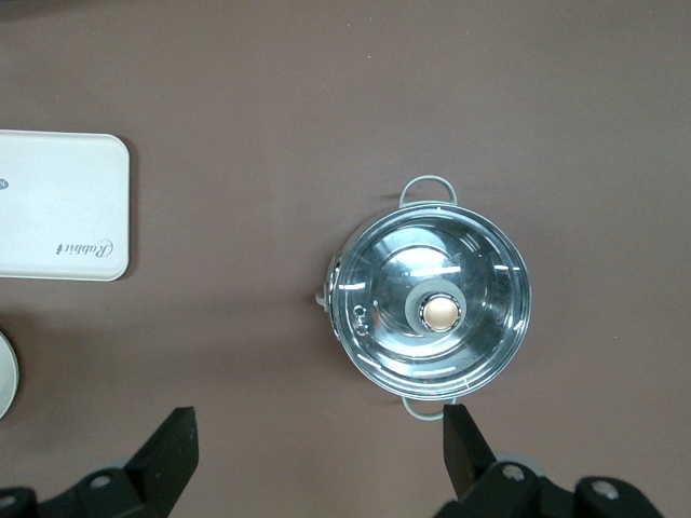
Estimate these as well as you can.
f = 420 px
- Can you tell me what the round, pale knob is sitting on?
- The knob is on top of a clear, see-through lid.
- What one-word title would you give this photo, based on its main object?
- Pot
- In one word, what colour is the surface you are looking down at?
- Brown
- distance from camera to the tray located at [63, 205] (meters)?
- 0.63 meters
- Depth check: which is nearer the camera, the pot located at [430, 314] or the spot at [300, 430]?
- the pot located at [430, 314]
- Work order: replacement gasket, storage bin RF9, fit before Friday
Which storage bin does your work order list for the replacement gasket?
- Bin RF9
